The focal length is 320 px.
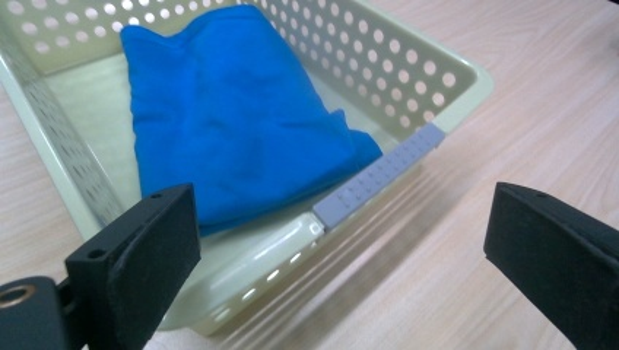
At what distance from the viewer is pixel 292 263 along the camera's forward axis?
0.175 m

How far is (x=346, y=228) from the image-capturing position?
0.210 metres

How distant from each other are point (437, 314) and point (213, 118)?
188mm

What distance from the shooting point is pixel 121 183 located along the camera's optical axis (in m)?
0.212

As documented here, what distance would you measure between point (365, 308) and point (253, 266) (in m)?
0.102

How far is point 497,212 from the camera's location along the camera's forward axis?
3.46 inches

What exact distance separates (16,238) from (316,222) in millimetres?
190

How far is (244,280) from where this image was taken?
0.336 feet

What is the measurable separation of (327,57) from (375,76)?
0.172 feet

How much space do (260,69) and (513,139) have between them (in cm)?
22.5

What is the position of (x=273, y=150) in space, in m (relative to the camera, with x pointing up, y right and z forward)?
(0.017, -0.025, 0.216)

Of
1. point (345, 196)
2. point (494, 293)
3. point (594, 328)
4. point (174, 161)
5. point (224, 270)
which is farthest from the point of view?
point (174, 161)

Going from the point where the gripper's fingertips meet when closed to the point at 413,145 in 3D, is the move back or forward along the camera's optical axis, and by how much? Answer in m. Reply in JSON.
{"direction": "forward", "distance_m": 0.031}

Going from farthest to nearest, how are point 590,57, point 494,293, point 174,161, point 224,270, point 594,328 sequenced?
point 590,57
point 174,161
point 494,293
point 224,270
point 594,328

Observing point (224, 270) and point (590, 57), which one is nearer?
point (224, 270)

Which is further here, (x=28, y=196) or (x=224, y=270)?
(x=28, y=196)

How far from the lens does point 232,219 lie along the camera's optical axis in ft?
0.610

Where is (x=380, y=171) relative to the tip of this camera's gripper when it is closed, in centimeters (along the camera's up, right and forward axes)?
(0.9, 2.0, 2.0)

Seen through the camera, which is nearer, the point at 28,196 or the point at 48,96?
the point at 28,196

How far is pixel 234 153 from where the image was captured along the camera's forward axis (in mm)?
203

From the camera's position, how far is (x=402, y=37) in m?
0.211

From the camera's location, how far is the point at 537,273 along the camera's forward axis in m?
0.075

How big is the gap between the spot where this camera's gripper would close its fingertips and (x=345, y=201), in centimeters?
1.0

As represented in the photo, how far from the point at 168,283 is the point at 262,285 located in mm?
90

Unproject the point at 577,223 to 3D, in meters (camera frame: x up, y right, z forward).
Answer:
(-0.010, 0.058, 0.068)

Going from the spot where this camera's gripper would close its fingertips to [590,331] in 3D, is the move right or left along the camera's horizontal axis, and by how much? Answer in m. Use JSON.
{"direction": "right", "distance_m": 0.046}

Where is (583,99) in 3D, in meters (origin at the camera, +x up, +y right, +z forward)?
(0.077, 0.278, 0.320)
